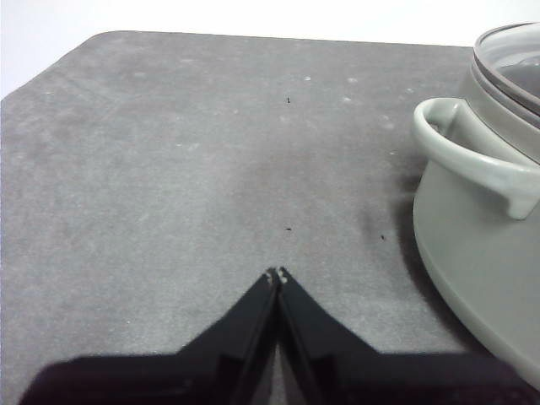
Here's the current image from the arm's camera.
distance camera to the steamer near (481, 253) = 0.191 m.
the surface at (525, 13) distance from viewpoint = 0.690 m.
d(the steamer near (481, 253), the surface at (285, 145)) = 0.247 m.
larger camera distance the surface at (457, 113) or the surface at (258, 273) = The surface at (258, 273).
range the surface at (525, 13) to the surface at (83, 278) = 0.822 m.
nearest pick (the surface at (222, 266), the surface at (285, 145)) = The surface at (222, 266).
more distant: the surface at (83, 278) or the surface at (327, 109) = The surface at (327, 109).
